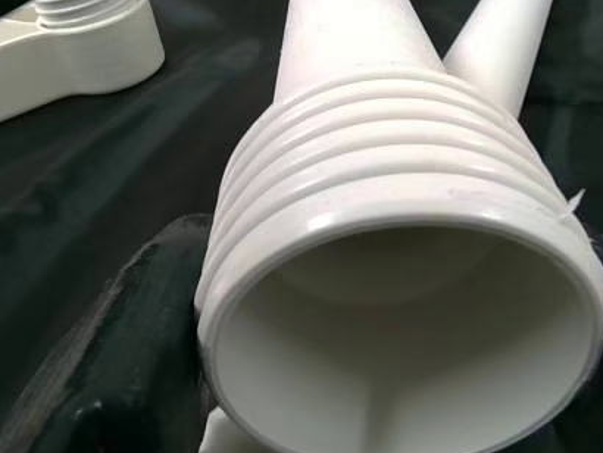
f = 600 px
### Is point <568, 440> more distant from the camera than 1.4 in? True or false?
True.

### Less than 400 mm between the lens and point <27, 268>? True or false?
True.

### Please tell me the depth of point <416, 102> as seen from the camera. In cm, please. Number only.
6.8

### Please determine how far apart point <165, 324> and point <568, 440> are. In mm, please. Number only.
50

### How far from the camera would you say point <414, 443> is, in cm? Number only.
7.7

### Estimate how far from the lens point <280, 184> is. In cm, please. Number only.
6.3

